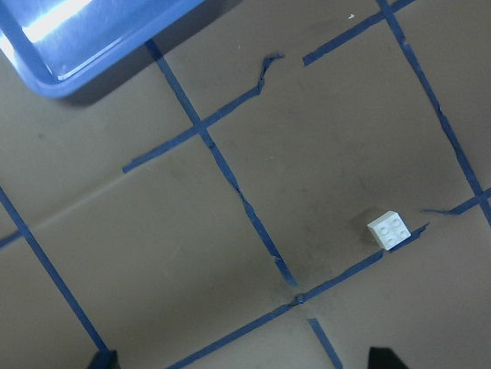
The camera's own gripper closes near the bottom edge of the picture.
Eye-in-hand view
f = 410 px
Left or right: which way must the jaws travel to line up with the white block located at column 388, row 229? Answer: Right
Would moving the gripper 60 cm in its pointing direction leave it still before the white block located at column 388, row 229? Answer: No
